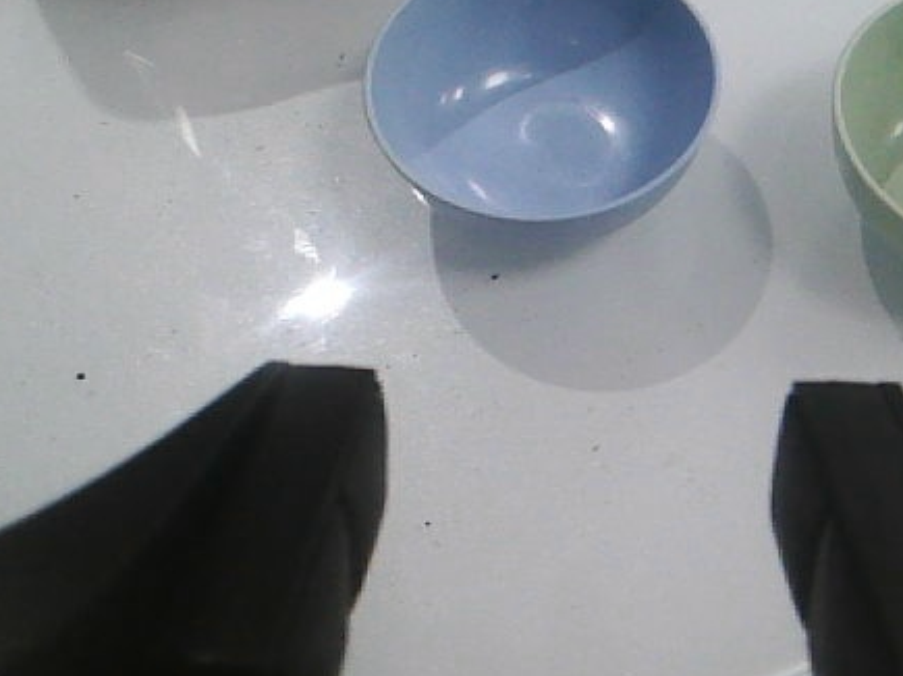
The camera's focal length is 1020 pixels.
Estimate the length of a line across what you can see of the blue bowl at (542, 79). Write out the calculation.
True span ≈ 13.1 cm
Opposite edges: (366, 85), (715, 85)
Span in the image = 715 − 366 = 349 px
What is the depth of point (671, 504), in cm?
35.0
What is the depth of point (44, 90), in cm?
45.3
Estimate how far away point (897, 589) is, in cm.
8.0
